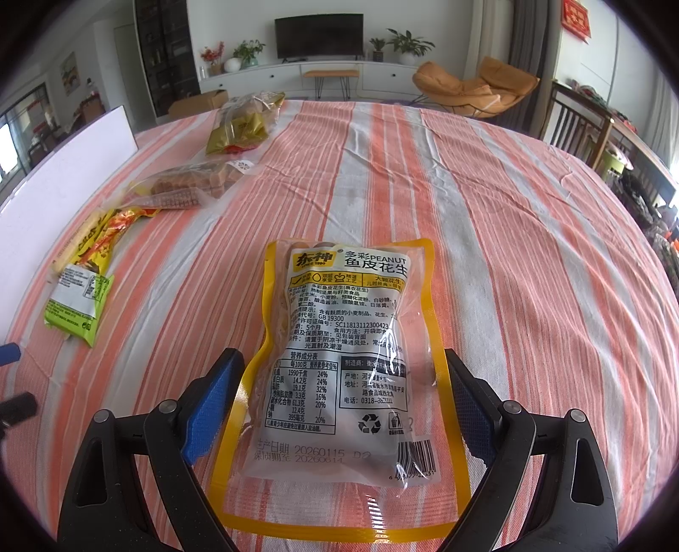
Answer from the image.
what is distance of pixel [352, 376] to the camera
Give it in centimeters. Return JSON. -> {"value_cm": 8.3}
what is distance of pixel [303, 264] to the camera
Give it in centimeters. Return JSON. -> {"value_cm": 11.2}
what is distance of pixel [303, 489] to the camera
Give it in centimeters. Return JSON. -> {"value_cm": 7.6}
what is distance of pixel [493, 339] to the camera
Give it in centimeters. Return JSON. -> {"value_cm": 11.2}
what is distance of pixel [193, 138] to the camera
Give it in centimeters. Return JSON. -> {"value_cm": 29.8}
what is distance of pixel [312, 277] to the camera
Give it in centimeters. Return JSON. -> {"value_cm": 10.5}
